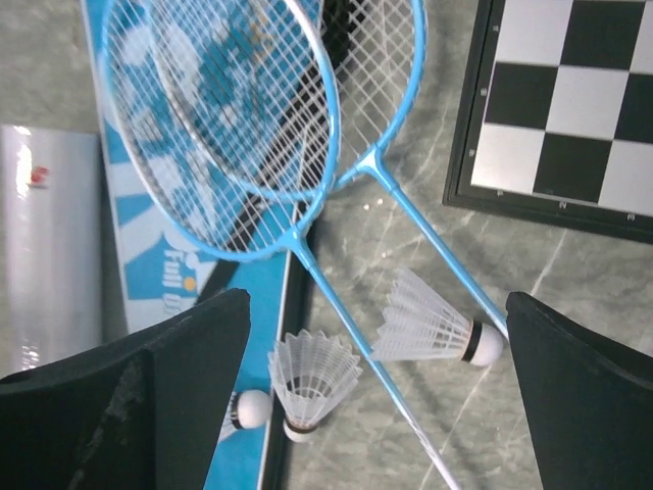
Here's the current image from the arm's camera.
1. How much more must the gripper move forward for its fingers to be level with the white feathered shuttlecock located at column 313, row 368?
around 61 mm
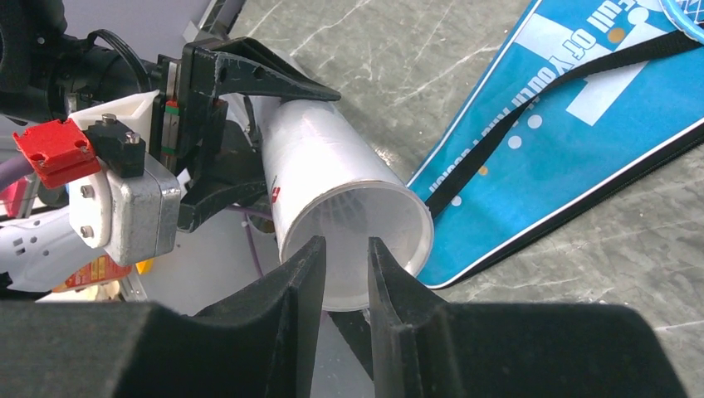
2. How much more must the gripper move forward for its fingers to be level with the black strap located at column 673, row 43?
around 181 mm
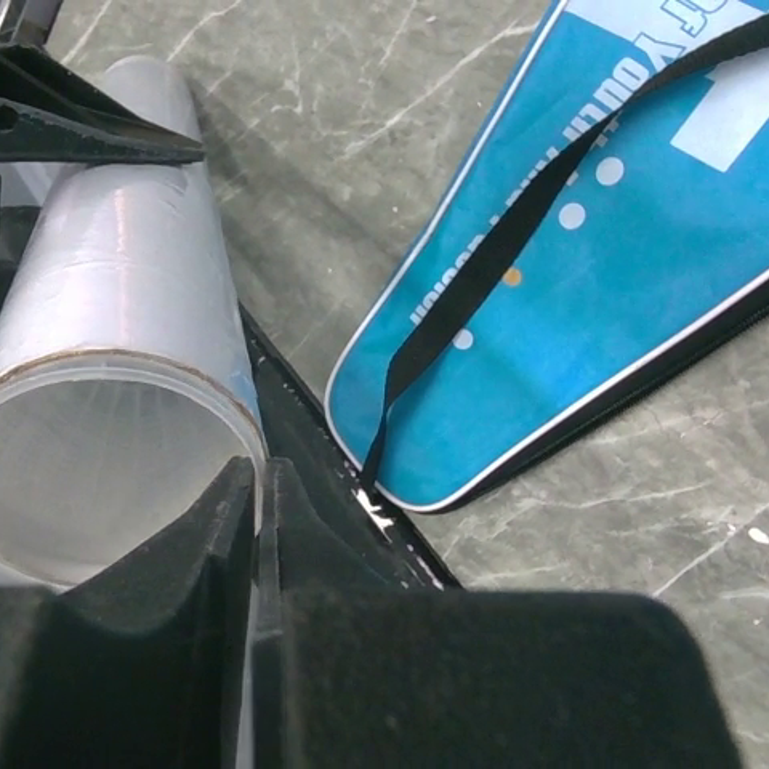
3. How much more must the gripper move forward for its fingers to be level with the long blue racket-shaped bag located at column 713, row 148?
around 172 mm
